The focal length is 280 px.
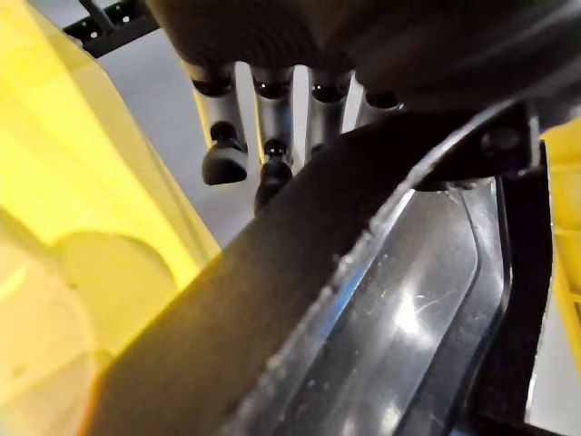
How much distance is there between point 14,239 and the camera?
0.109m

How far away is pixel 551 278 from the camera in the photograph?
113 millimetres

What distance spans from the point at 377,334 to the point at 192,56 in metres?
0.087

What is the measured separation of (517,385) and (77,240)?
0.192 m

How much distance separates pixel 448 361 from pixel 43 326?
199 mm

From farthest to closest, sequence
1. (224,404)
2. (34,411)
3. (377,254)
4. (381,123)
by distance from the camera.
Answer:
(34,411)
(377,254)
(381,123)
(224,404)

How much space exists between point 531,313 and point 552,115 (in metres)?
0.092

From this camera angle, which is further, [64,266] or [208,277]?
[64,266]

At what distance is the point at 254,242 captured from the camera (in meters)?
0.052

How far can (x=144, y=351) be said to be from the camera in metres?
0.049

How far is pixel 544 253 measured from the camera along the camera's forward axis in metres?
0.113

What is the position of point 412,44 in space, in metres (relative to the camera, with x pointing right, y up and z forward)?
(0.018, 0.029, 0.044)

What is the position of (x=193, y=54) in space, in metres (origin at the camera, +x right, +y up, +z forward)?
(-0.023, 0.040, 0.062)

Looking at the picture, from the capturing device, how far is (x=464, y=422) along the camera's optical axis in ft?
0.343

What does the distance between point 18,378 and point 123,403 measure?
15.8 cm

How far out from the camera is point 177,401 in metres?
0.039

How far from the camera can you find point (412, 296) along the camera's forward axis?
0.096 metres

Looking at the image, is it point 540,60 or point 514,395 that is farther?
point 514,395

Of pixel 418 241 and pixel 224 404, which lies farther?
pixel 418 241

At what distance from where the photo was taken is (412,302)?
0.095 metres

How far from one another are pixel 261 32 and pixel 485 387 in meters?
0.132

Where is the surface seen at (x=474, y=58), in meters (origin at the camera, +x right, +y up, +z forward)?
(0.026, 0.026, 0.041)

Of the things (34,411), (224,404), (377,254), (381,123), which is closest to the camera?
(224,404)
